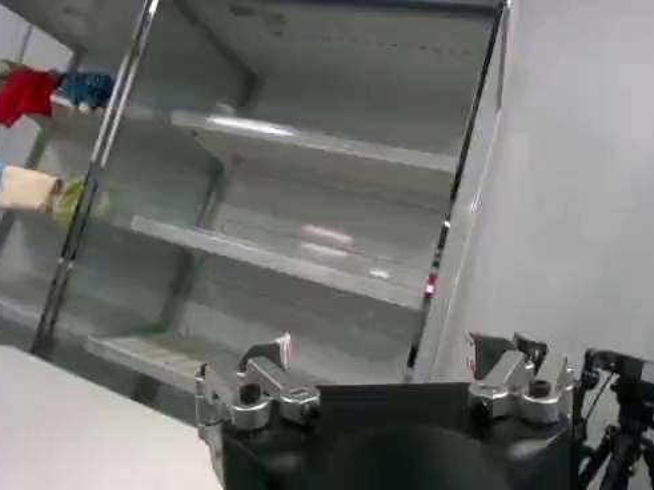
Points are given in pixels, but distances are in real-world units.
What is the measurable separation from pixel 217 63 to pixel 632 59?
1.427 meters

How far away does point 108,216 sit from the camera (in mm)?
1310

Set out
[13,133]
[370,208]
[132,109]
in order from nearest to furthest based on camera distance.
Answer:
1. [132,109]
2. [370,208]
3. [13,133]

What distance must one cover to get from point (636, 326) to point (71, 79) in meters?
1.997

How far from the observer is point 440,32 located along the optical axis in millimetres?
1145

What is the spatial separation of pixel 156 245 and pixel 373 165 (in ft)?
2.534

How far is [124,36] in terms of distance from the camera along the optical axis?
1.798 meters

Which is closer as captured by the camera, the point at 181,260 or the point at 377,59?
the point at 377,59

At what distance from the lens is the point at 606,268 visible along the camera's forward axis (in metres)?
1.344

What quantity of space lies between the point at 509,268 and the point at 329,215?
0.633 metres

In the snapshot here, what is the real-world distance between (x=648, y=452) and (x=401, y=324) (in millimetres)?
703

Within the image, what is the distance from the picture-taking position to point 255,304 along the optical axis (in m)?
1.557

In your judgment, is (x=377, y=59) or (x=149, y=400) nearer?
(x=377, y=59)

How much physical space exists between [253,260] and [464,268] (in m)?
0.707

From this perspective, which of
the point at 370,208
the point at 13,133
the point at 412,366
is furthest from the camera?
the point at 13,133

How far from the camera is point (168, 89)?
138.9 cm

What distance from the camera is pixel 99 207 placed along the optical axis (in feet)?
4.190

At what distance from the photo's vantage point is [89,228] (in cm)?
126.8

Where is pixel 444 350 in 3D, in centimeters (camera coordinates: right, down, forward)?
(38.8, 34.8, 141.7)

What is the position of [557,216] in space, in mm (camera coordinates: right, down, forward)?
(770, -96, 1404)

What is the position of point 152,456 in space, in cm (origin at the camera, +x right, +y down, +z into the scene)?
(-23.8, 29.0, 62.3)

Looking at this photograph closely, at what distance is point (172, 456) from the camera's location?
63.4 cm

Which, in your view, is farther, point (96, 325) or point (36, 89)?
point (36, 89)
